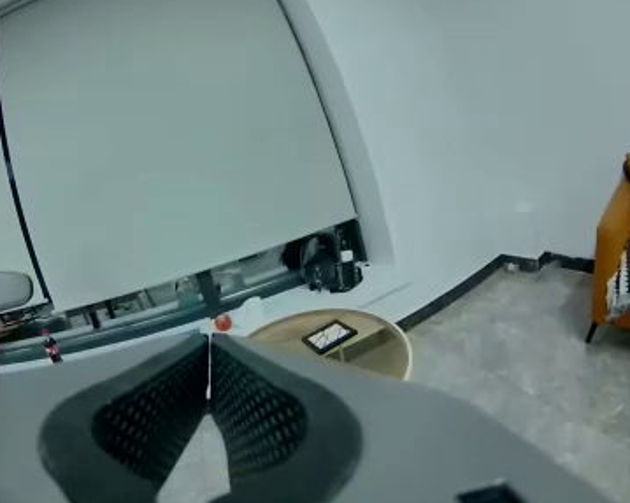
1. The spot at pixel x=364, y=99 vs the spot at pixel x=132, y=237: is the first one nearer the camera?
No.
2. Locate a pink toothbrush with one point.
I can't spot any pink toothbrush.
